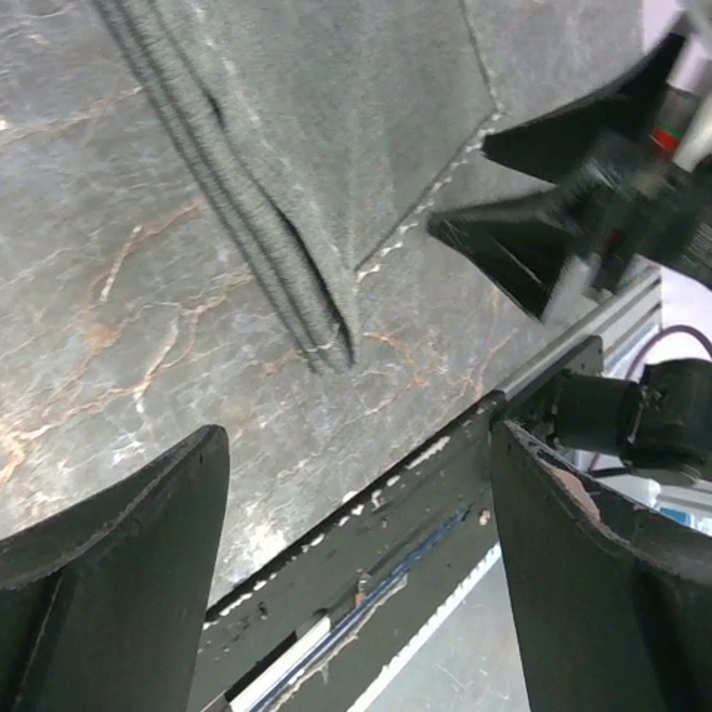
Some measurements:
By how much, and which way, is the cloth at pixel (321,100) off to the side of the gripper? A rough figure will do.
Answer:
0.02 m to the left.
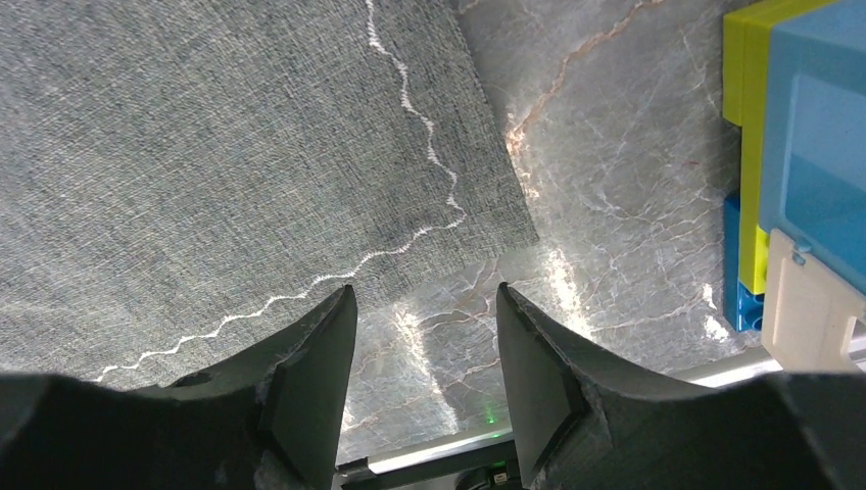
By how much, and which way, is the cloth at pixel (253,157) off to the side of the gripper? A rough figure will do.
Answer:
0.06 m to the left.
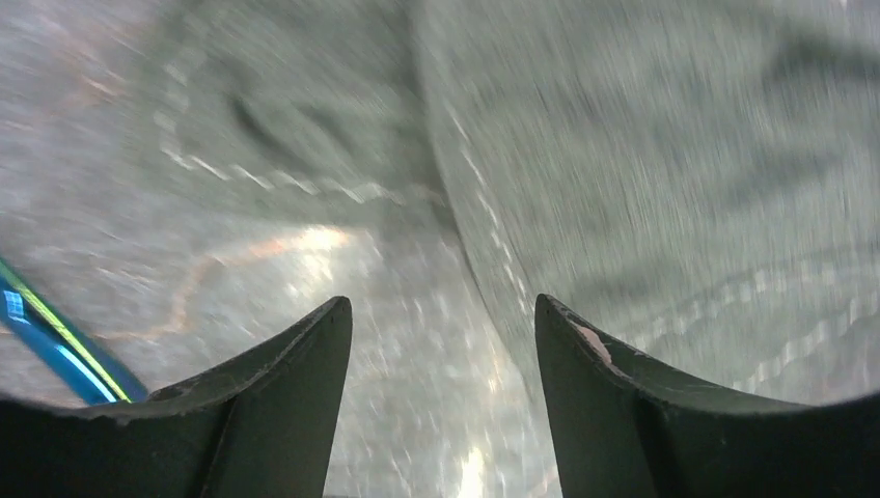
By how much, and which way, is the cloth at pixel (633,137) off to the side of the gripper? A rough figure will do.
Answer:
0.10 m to the right.
